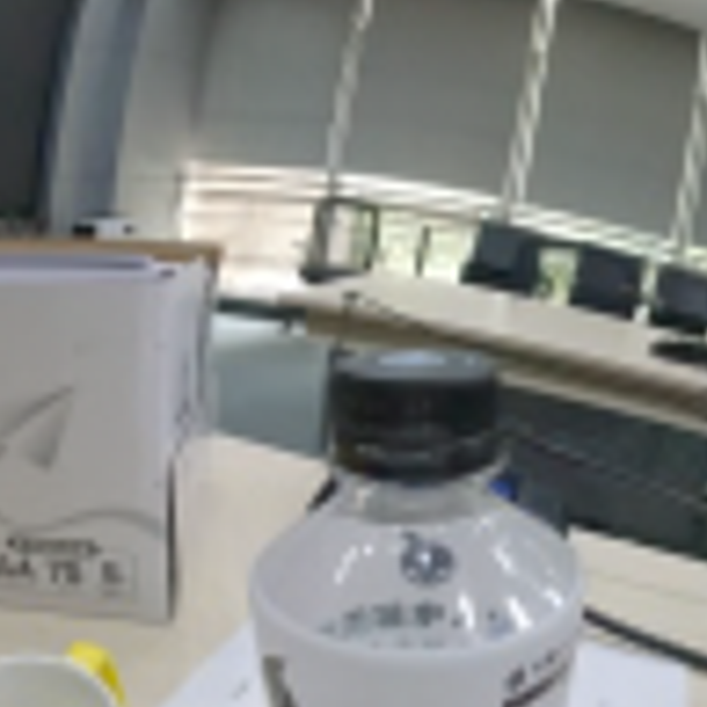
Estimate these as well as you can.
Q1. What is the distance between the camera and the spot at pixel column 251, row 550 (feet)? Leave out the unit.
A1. 1.6

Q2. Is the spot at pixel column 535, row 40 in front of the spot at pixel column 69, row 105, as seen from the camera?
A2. no

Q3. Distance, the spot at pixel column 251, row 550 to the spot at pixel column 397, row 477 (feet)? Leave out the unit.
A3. 1.4

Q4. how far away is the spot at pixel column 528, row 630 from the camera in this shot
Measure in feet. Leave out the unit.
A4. 0.3

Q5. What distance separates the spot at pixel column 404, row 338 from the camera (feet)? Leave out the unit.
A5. 5.4

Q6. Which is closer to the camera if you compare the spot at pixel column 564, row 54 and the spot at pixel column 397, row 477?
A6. spot at pixel column 397, row 477

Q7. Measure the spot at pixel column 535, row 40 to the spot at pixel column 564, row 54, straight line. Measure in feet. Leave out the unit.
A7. 0.8

